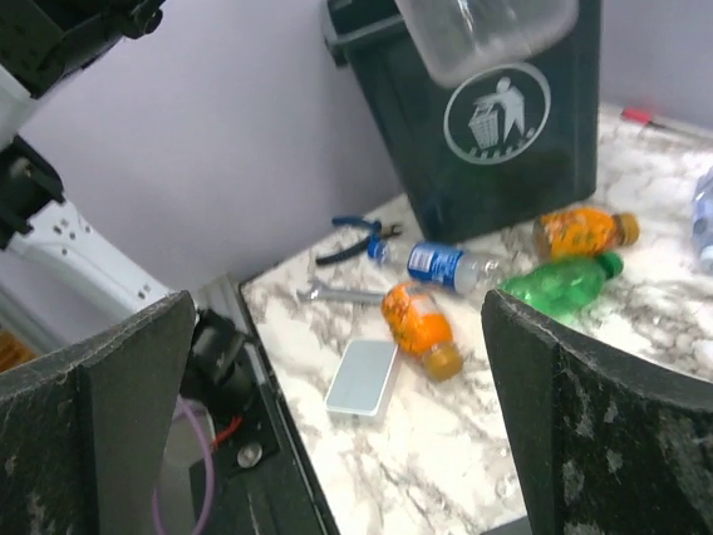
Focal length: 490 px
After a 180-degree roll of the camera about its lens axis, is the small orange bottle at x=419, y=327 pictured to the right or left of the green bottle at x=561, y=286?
right
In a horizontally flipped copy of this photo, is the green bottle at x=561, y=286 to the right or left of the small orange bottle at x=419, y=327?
left
